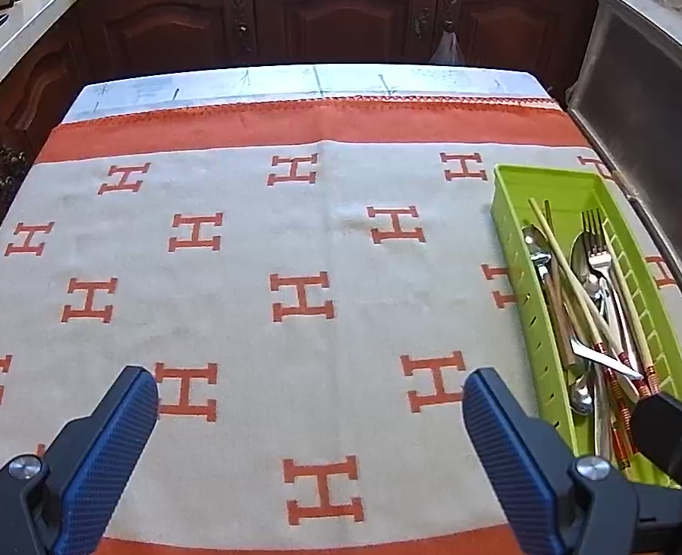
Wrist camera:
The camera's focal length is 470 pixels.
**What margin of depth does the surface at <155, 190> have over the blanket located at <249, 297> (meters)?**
0.069

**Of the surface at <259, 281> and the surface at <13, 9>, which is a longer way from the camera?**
surface at <13, 9>

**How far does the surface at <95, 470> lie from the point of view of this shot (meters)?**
0.077

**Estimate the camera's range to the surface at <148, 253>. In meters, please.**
0.379

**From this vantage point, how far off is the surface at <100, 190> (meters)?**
0.423

